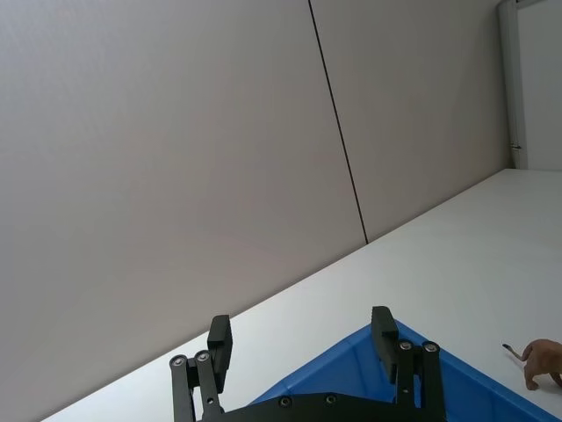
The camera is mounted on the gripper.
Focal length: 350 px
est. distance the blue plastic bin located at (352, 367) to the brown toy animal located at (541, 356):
16.0 cm.
